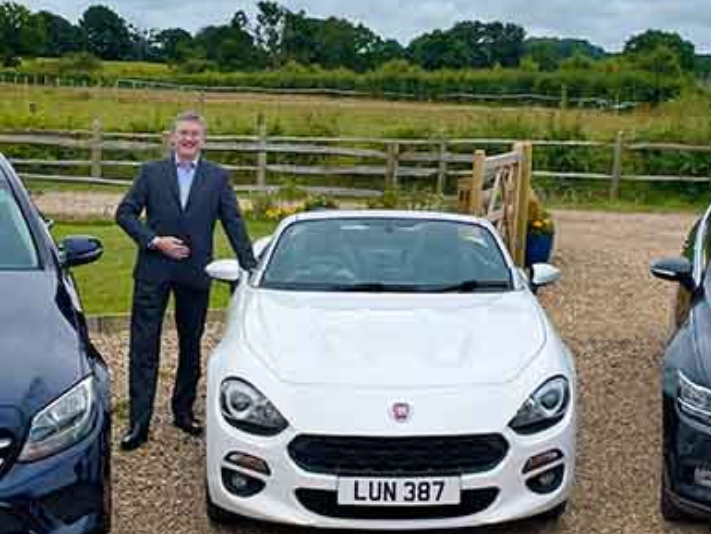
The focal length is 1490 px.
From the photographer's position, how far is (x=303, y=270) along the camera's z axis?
7.41 m

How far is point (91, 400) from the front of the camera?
19.3ft

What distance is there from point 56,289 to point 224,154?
22.8m

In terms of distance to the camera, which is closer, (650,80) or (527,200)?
(527,200)

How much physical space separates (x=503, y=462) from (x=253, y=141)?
72.7ft

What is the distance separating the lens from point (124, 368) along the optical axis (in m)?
9.78

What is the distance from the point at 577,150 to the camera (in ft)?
93.2

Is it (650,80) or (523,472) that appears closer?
(523,472)

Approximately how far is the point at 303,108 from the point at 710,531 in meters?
42.1

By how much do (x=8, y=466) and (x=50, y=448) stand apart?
0.61ft

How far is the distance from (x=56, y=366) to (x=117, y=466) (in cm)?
166

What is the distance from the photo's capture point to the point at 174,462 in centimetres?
753

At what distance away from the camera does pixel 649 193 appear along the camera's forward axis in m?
27.7

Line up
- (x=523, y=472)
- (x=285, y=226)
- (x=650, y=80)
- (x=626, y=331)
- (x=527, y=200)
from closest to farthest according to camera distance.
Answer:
1. (x=523, y=472)
2. (x=285, y=226)
3. (x=626, y=331)
4. (x=527, y=200)
5. (x=650, y=80)

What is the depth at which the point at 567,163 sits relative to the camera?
93.9 ft

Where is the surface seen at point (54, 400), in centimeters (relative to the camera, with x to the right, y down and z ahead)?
(-115, 51, 570)

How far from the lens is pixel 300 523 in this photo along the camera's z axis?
5859 mm

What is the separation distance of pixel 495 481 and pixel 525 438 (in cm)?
21

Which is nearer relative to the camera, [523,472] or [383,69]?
[523,472]

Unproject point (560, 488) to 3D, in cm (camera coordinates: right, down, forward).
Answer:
(84, 91, 608)

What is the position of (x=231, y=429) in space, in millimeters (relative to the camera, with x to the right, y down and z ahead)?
(-501, 658, 6021)

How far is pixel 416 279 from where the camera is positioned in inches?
290

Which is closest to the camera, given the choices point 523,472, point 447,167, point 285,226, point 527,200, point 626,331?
point 523,472
